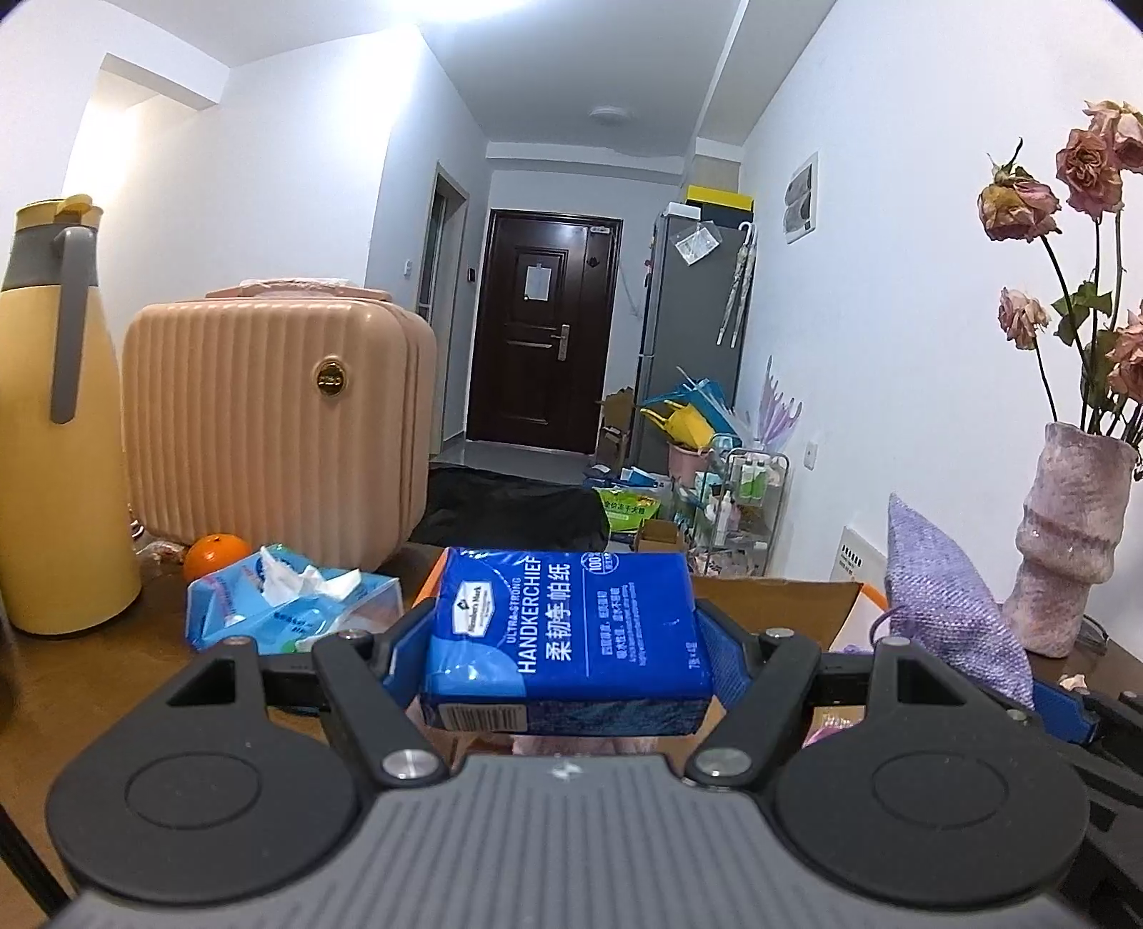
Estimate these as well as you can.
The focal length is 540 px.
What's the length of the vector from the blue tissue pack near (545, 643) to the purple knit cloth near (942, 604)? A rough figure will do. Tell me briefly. Roughly 131 millimetres in a straight line.
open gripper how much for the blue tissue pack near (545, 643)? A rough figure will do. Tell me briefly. 67 millimetres or so.
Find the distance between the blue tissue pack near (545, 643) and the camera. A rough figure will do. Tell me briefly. I'd say 123 millimetres.
